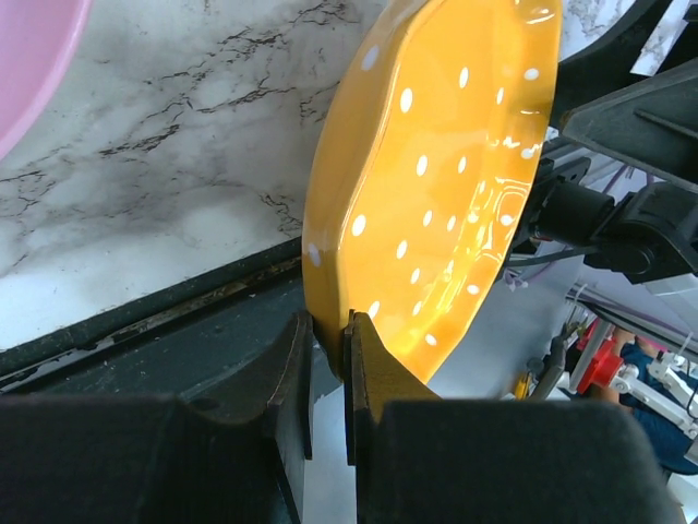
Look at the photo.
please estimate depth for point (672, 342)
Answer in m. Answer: Its depth is about 0.672 meters.
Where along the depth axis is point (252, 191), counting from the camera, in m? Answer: About 0.206 meters from the camera.
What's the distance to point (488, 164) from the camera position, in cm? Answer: Somewhere near 24.3 centimeters.
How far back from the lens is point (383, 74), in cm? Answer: The camera is 11.2 centimeters from point (383, 74).
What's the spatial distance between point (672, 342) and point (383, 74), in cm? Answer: 76.9 centimeters or so.
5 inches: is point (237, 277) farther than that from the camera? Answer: Yes
